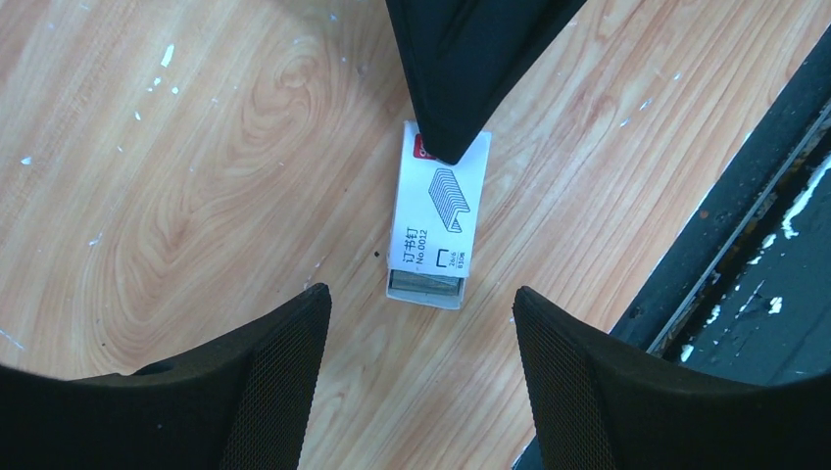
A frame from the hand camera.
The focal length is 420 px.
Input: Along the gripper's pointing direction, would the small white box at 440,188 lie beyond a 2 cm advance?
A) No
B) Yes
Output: B
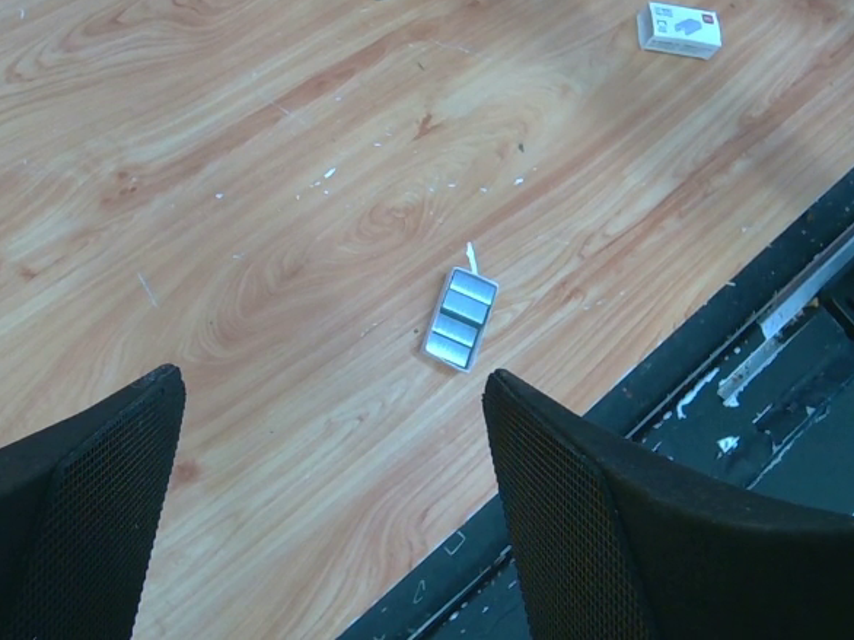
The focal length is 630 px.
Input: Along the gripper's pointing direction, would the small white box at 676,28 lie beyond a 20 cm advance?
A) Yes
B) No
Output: A
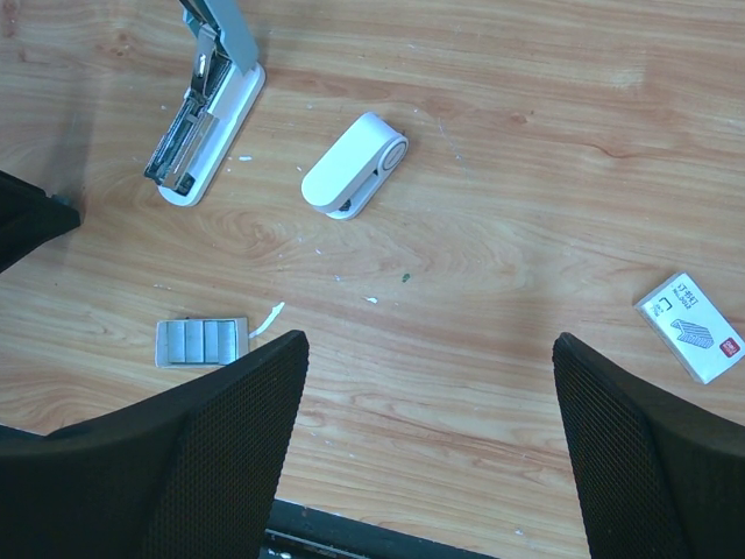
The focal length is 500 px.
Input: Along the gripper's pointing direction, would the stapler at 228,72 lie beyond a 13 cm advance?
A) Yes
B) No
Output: A
